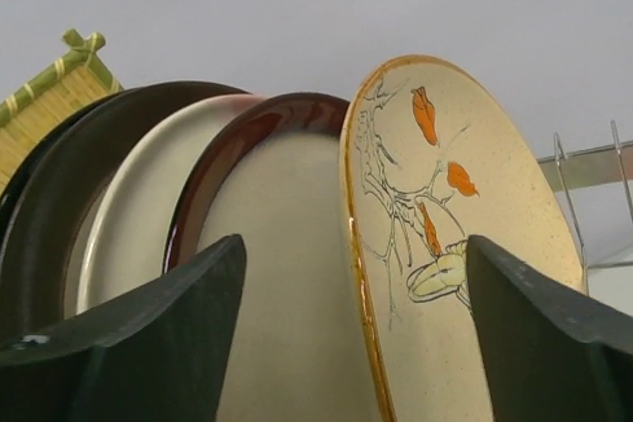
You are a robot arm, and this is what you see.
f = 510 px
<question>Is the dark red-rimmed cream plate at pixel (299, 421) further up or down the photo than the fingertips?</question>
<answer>down</answer>
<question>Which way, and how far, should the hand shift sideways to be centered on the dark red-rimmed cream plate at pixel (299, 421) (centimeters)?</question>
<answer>1.9 centimetres left</answer>
